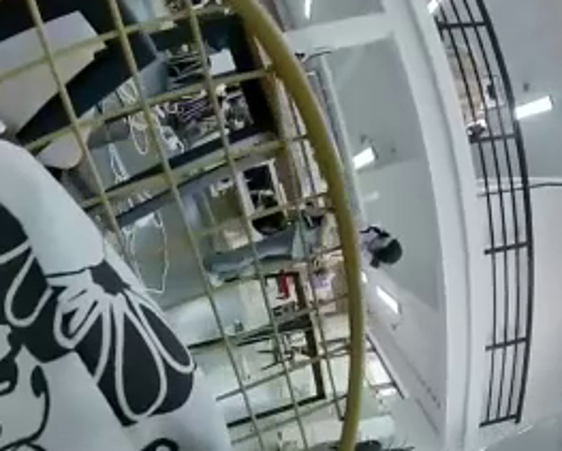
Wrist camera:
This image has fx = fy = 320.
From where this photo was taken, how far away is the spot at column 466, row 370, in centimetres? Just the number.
359.9

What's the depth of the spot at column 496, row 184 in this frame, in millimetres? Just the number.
3676

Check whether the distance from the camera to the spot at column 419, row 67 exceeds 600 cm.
no

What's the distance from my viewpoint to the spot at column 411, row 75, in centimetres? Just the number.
334.9

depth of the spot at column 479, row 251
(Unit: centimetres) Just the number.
340.7

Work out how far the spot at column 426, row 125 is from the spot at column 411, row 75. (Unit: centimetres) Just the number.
51.4

